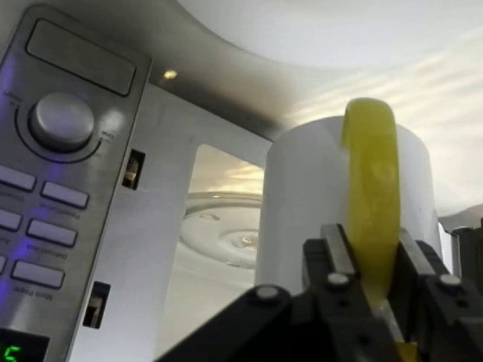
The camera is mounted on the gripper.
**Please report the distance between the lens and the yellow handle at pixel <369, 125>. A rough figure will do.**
7 in

